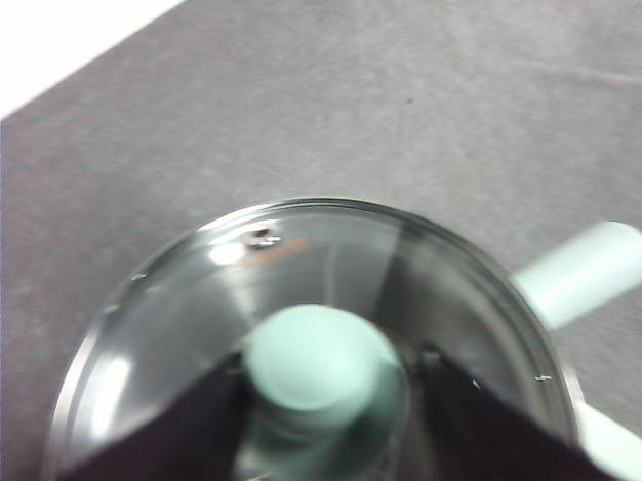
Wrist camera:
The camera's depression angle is 58 deg.
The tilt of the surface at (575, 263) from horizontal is 4 deg.
